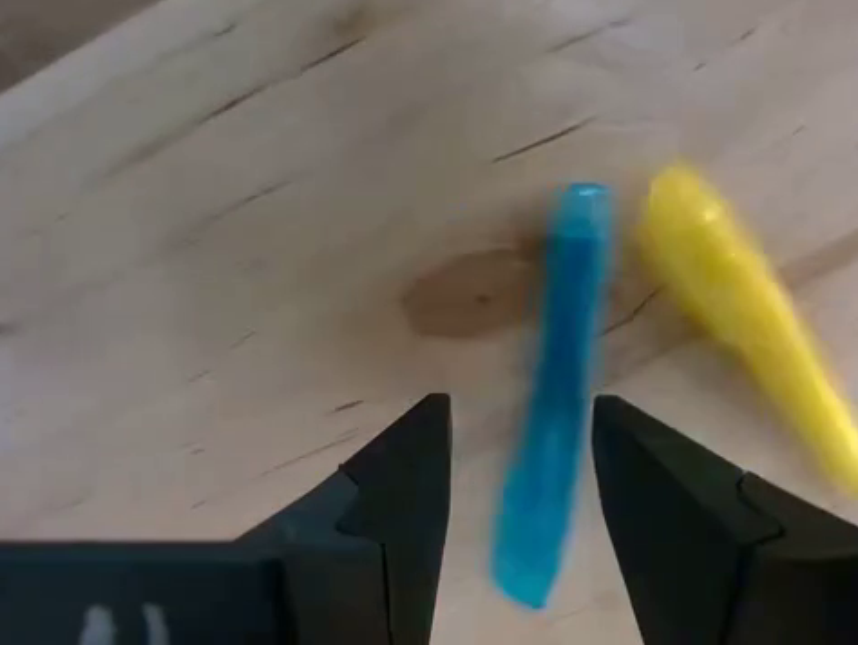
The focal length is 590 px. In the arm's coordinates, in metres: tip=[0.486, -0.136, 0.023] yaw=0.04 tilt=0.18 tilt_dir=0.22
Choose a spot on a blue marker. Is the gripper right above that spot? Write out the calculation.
Blue marker: at (549, 392)
Going straight down, the gripper lands at: (521, 406)
Offset right in the picture: about 0.006 m
Offset up in the picture: about 0.004 m
Picture right, in the arm's axes = (cos(yaw), sin(yaw)) = (cos(0.04), sin(0.04)) = (0.999, 0.040)
Picture up, in the arm's axes = (-sin(yaw), cos(yaw)) = (-0.040, 0.999)
Move = offset right * picture right + offset up * picture up = 0.006 * (0.999, 0.040) + 0.004 * (-0.040, 0.999) = (0.006, 0.004) m
Target = tip + move = (0.486, -0.136) + (0.006, 0.004) = (0.492, -0.132) m
Distance to move = sqrt(0.006^2 + 0.004^2) = 0.007 m
Lined up (within 0.02 m)? 0.007 < 0.02, so yes
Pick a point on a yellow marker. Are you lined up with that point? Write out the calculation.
Yellow marker: at (755, 319)
Going straight down, the gripper lands at: (521, 406)
Offset right in the picture: about 0.046 m
Offset up in the picture: about 0.018 m
Picture right, in the arm's axes = (cos(yaw), sin(yaw)) = (cos(0.04), sin(0.04)) = (0.999, 0.040)
Picture up, in the arm's axes = (-sin(yaw), cos(yaw)) = (-0.040, 0.999)
Move = offset right * picture right + offset up * picture up = 0.046 * (0.999, 0.040) + 0.018 * (-0.040, 0.999) = (0.045, 0.020) m
Target = tip + move = (0.486, -0.136) + (0.045, 0.020) = (0.531, -0.116) m
Distance to move = sqrt(0.045^2 + 0.020^2) = 0.049 m
Lined up (within 0.02 m)? 0.049 >= 0.02, so no
